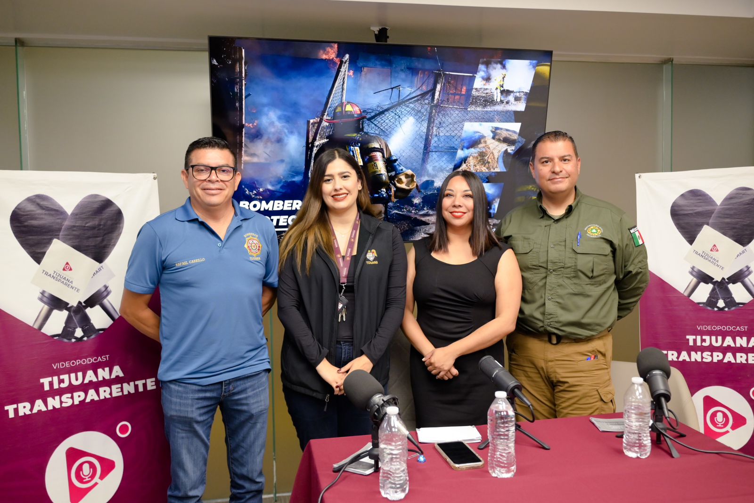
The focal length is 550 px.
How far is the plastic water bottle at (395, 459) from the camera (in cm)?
150.0
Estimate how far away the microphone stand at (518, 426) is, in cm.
176.2
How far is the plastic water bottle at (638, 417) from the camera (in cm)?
171.9
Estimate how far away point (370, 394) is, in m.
1.562
